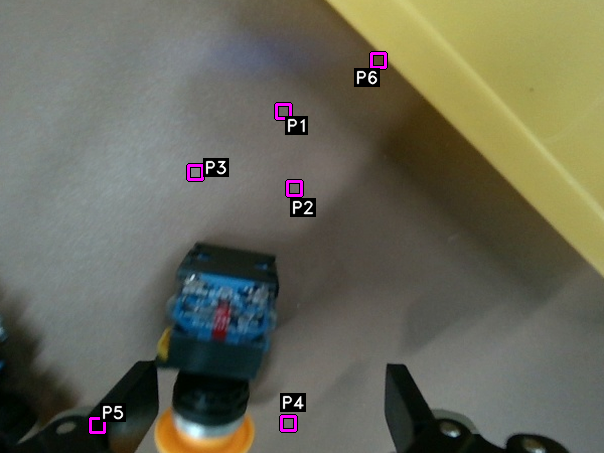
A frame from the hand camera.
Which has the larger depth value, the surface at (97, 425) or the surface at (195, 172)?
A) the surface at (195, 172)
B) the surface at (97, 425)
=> A
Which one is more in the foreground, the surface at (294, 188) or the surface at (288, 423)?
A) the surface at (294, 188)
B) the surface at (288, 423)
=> A
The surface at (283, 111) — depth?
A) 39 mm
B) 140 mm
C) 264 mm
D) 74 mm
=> B
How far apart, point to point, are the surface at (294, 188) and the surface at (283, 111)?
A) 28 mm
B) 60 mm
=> A
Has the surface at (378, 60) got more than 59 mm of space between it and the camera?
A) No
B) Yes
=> B
